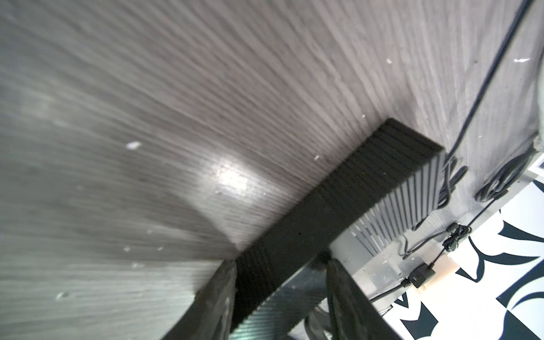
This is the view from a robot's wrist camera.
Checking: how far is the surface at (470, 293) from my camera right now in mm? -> 578 millimeters
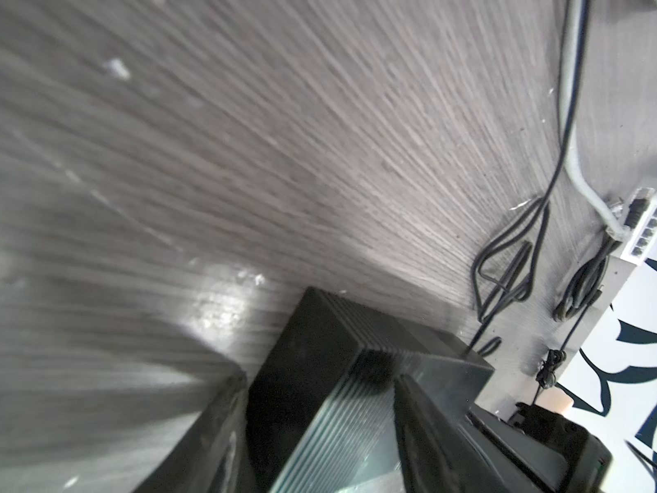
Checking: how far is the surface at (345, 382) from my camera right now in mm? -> 84 millimeters
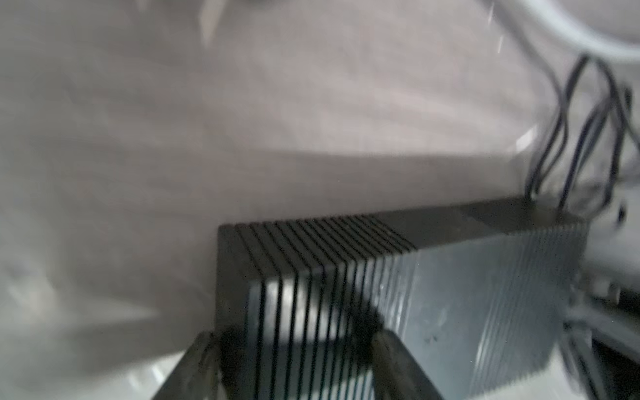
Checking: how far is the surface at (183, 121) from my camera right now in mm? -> 77 millimeters
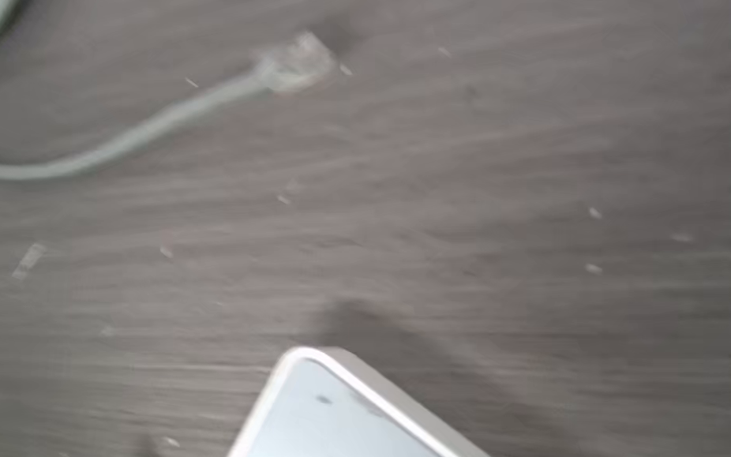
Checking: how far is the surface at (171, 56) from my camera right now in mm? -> 222 millimeters
